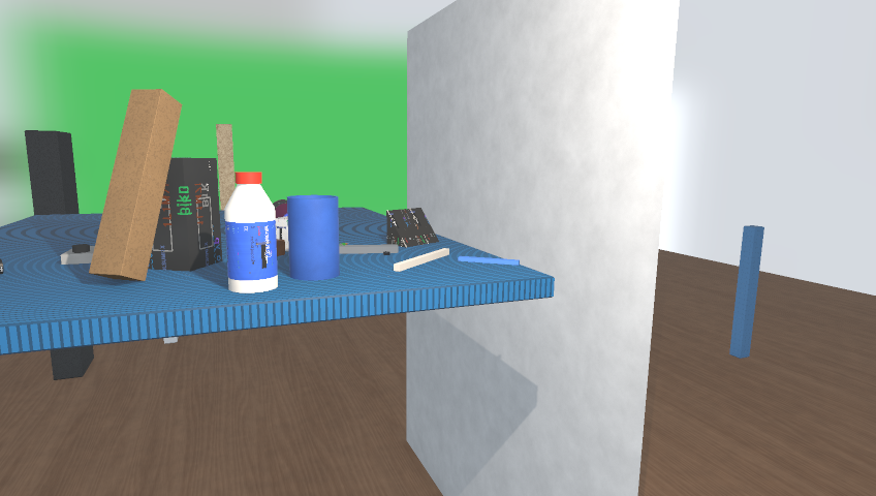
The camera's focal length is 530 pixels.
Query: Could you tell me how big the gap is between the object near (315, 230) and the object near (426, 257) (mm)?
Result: 76
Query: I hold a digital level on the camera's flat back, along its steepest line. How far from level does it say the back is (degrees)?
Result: 80
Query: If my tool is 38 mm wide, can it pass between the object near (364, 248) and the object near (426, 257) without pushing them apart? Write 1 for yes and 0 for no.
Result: 1
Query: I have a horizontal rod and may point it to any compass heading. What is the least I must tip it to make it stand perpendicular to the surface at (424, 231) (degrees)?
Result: 39
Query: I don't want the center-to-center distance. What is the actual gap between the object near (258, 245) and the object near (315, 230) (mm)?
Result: 31
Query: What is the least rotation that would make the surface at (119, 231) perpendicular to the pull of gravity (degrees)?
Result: 67
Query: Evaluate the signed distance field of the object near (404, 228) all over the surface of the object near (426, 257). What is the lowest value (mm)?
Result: 91
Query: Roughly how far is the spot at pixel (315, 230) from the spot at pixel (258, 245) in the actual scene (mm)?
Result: 82
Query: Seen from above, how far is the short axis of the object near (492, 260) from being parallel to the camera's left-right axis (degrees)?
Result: 73
